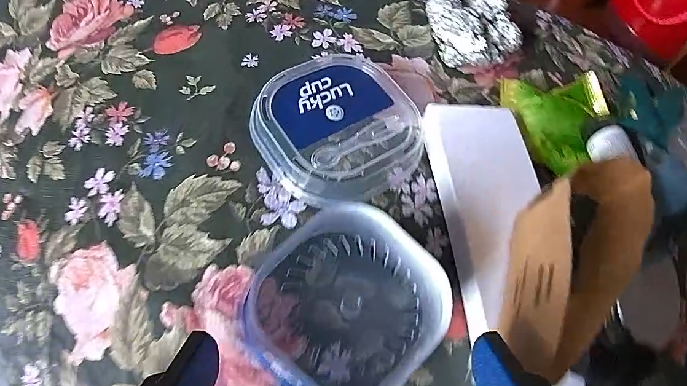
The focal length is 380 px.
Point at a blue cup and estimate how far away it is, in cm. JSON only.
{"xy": [347, 315], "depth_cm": 14.7}
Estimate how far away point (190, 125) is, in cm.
16.3
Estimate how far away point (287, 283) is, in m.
0.148
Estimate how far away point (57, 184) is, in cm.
14.4
